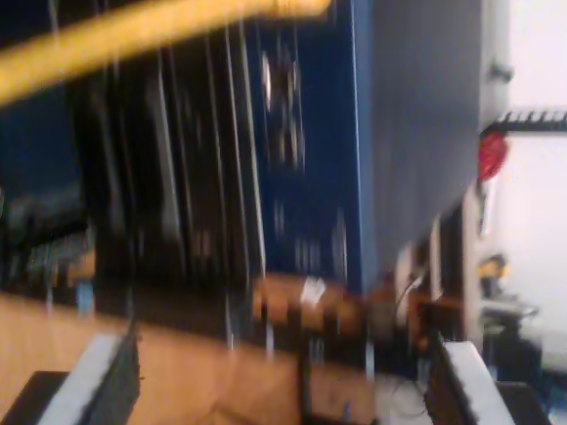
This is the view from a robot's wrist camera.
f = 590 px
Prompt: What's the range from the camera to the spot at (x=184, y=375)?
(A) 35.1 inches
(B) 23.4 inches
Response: A

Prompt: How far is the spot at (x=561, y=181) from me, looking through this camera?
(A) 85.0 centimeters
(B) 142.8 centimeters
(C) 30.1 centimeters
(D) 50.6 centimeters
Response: A

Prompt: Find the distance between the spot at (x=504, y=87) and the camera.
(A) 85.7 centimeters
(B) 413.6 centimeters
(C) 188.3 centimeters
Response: A

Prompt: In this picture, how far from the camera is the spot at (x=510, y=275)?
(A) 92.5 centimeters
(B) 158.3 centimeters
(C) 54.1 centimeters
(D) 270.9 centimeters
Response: A

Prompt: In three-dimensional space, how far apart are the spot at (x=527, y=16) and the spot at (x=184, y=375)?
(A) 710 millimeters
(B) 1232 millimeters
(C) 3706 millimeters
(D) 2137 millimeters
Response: A

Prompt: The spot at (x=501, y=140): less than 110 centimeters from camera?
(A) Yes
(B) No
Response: A

